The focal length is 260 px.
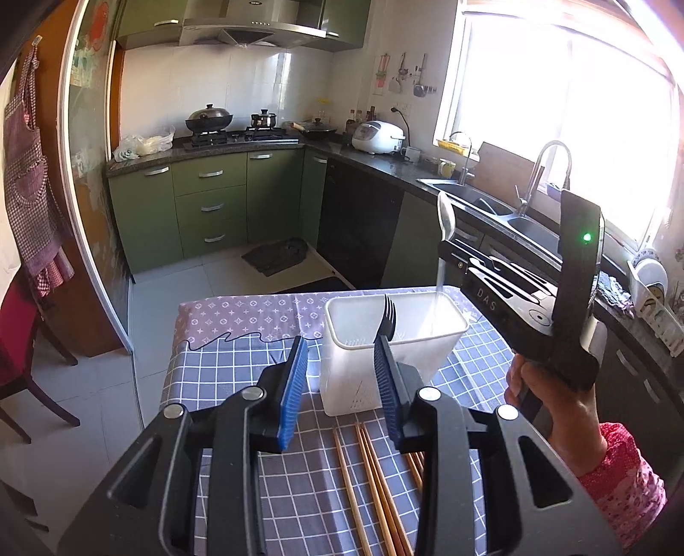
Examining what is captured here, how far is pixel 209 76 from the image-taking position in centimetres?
130.7

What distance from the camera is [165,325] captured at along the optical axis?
3.977ft

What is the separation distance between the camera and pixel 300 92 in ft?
5.878

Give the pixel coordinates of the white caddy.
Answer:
(445, 329)

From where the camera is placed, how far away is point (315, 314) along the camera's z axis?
1.496ft

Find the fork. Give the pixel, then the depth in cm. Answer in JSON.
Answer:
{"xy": [388, 310], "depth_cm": 27.0}

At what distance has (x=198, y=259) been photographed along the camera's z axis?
5.383 ft

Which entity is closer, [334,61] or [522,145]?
[522,145]

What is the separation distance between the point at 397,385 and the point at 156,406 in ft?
4.061

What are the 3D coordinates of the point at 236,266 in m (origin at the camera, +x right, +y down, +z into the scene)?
(-0.714, -0.096, 1.717)

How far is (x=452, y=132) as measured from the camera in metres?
1.368

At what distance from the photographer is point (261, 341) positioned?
0.396m

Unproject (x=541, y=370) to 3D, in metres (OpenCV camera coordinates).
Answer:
(0.132, 0.059, 0.128)

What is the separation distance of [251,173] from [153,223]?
69.8 centimetres

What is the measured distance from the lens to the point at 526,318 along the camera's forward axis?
0.129 m

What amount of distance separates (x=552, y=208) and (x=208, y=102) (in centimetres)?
229.6

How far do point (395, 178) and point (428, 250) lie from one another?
0.348 m

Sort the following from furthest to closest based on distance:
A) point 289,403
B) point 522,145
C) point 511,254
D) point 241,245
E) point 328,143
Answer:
point 241,245 > point 328,143 > point 522,145 > point 511,254 > point 289,403

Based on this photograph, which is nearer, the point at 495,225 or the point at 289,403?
the point at 289,403
